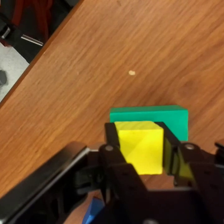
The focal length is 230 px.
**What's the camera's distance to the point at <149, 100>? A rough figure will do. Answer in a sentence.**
The point at <149, 100> lies at roughly 21 cm from the camera.

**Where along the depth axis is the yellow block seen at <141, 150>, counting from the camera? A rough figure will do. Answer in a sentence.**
The picture puts the yellow block seen at <141, 150> at a depth of 15 cm.

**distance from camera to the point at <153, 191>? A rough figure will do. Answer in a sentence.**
The picture puts the point at <153, 191> at a depth of 9 cm.

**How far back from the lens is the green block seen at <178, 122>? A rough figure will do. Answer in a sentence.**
The camera is separated from the green block seen at <178, 122> by 18 cm.

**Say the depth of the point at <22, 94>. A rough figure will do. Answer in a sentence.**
Seen from the camera, the point at <22, 94> lies at a depth of 21 cm.

